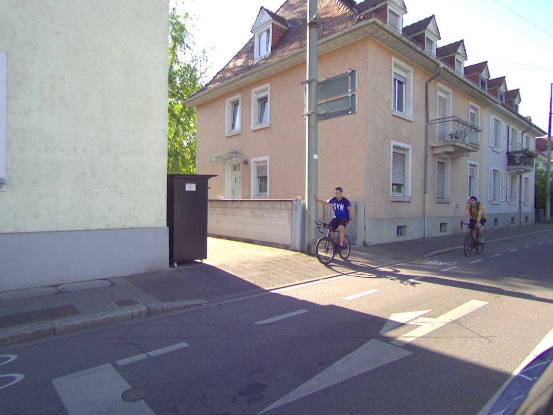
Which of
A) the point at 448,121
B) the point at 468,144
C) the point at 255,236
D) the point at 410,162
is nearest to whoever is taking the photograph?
the point at 255,236

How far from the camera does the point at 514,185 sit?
2612cm

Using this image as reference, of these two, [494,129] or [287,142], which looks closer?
[287,142]

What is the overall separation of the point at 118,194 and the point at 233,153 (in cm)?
1106

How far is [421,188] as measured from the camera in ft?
50.2

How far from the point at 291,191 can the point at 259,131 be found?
346 centimetres

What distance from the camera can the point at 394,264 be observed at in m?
9.13

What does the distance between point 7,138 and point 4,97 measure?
2.05 feet

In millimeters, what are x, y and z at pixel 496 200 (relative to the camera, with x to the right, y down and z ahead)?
(13653, -397, 22355)

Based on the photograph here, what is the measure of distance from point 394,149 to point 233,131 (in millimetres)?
8098

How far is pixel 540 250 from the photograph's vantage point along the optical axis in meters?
12.5

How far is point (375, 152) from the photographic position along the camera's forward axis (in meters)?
12.7

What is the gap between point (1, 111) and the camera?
16.6 feet

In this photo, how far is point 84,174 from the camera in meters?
5.97

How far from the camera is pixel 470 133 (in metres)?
16.5

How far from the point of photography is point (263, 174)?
16.6 m

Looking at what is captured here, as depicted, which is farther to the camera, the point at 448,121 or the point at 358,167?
the point at 448,121

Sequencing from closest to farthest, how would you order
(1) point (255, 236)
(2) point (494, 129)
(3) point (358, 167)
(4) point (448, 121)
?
(1) point (255, 236), (3) point (358, 167), (4) point (448, 121), (2) point (494, 129)

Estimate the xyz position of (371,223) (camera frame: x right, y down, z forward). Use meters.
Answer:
(3.33, 0.54, 12.45)

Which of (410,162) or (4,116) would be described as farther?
(410,162)

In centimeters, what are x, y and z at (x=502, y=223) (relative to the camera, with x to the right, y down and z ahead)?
(1451, 100, 2327)

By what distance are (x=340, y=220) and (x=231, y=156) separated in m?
10.1

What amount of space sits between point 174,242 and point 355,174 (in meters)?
7.69
